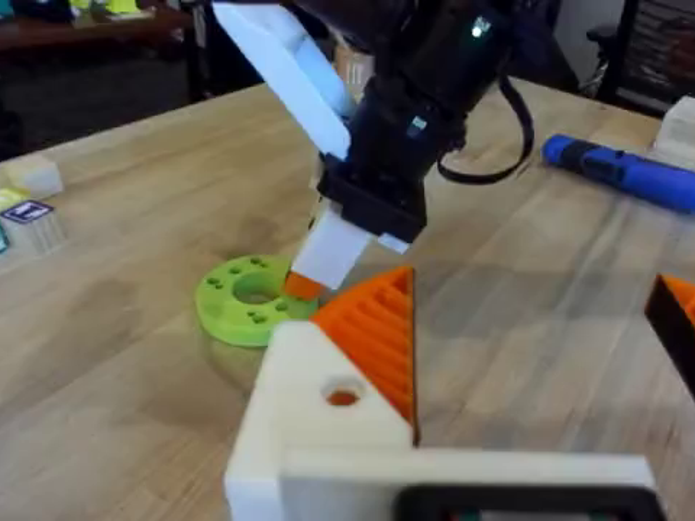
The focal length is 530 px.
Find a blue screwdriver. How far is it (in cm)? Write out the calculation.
Pixel: (662, 183)
Opposite edges: (635, 194), (645, 158)
Apparent size = sqrt((645 - 635)**2 + (194 - 158)**2) = 37 px
True size ~ 4.4 cm
Distance = focal length * true size / apparent size = 530 * 4.4 / 37 = 63.0 cm
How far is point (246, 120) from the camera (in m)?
0.670
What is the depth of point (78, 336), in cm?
36.2
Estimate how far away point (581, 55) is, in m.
2.390
